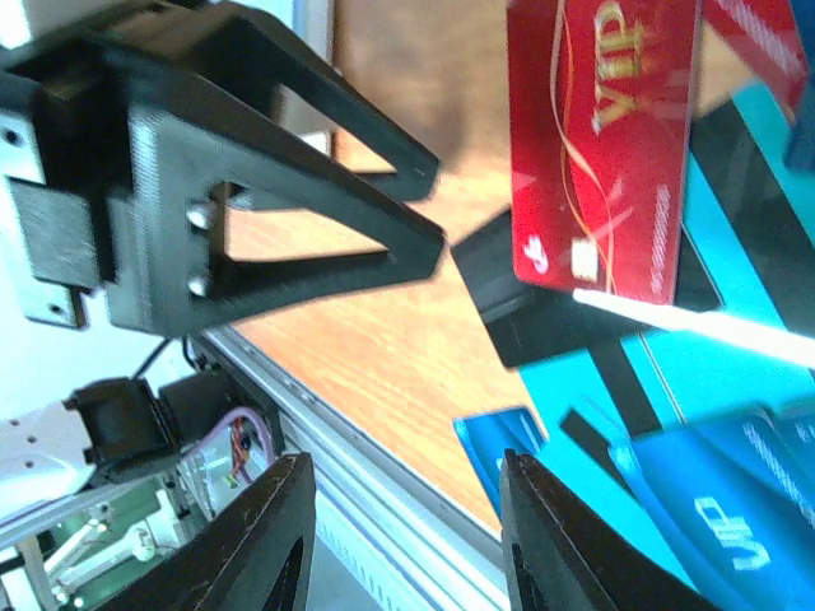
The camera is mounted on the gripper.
<question>Which way, up or down in its own camera frame, should the end effector shift to point directly at the red VIP credit card at (601, 69)?</question>
<answer>up</answer>
<question>Relative to where the hand is now, is the red VIP credit card at (601, 69) left or right?</question>
<answer>right</answer>
<question>How far forward, along the gripper's axis, is the red VIP credit card at (601, 69) from the tips of the jaws in cm?</question>
<answer>7.2</answer>
